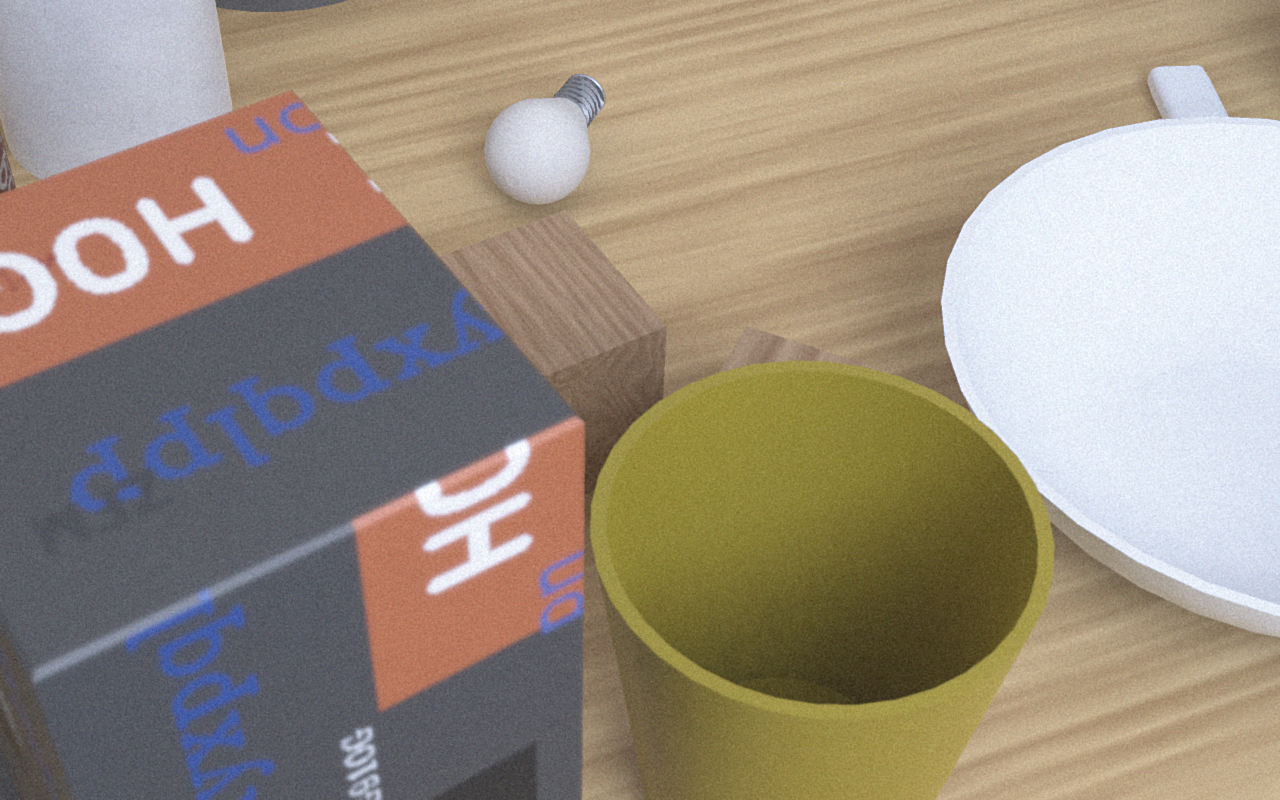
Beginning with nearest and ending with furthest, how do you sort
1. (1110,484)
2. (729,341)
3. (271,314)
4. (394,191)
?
(271,314) → (1110,484) → (729,341) → (394,191)

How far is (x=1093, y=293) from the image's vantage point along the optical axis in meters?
0.51

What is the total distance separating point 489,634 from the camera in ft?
0.79

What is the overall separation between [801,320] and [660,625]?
14.7 centimetres

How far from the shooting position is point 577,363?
17.26 inches

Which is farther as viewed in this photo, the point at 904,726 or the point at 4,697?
the point at 904,726

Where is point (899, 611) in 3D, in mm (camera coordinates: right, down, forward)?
(56, 46, 405)

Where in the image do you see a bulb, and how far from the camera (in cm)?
(544, 142), 52.9 cm

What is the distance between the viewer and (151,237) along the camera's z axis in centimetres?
24.4

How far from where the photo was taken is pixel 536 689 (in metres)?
0.26

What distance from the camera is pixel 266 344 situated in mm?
231

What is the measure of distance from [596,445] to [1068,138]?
207 millimetres

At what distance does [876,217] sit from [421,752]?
33.3 cm

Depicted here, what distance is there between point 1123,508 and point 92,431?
312 mm

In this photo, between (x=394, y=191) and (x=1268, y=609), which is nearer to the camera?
(x=1268, y=609)

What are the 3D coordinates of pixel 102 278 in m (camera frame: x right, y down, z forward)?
(-0.069, -0.016, 0.239)

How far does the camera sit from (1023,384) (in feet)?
1.58

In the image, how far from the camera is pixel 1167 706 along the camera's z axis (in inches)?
17.12
